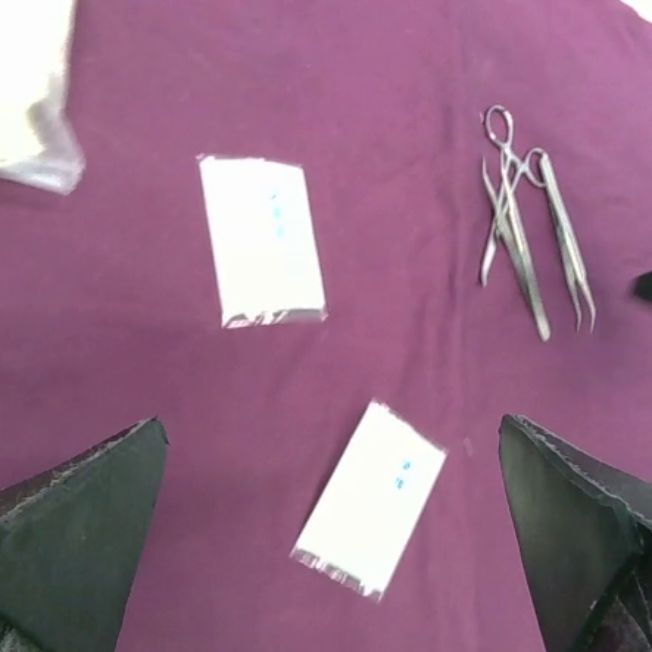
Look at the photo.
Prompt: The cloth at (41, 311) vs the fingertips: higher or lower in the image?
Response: higher

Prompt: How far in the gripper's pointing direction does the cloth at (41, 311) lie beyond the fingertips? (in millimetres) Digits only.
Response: 51

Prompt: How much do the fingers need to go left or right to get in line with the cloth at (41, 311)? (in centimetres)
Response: 9.9 to the left

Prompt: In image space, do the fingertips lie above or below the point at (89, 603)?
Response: above

